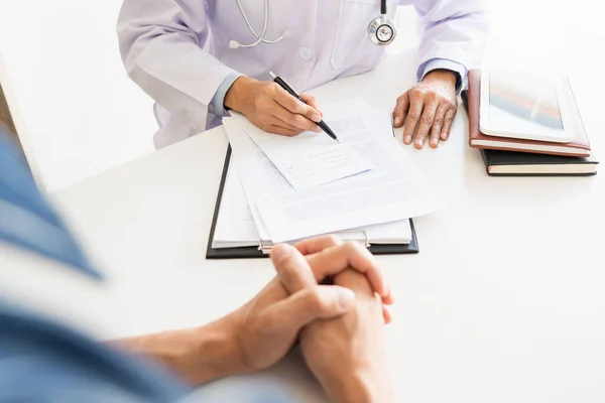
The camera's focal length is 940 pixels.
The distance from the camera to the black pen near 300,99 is 1214 mm.
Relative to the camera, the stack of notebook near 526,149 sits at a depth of 1137 mm.
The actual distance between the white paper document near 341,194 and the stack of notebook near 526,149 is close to 240 mm.
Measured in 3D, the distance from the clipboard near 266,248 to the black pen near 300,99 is 264 mm.
